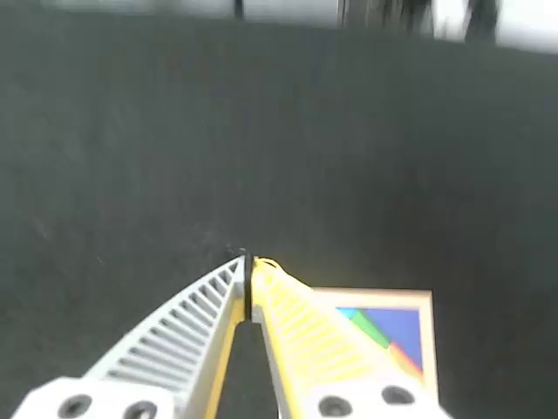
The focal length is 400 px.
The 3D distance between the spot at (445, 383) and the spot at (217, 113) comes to 11.5 inches.
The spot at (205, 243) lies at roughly 12.9 inches from the camera.
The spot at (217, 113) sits 14.0 inches from the camera.
